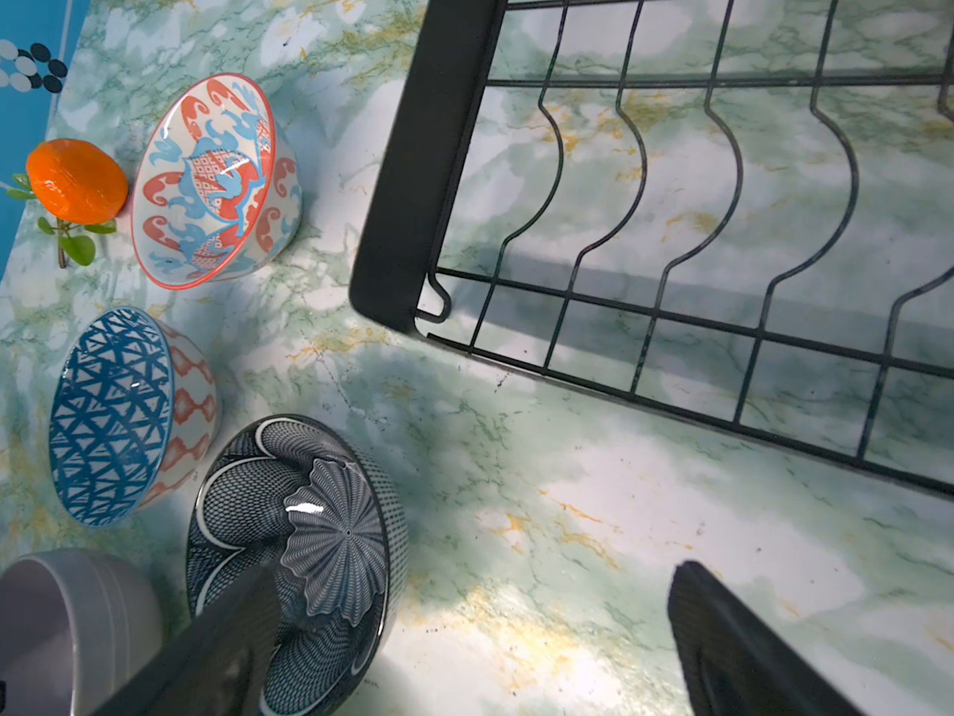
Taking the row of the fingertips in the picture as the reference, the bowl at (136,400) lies above it.
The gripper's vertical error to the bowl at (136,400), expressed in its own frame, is 8.3 centimetres down.
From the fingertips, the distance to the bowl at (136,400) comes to 29.6 centimetres.
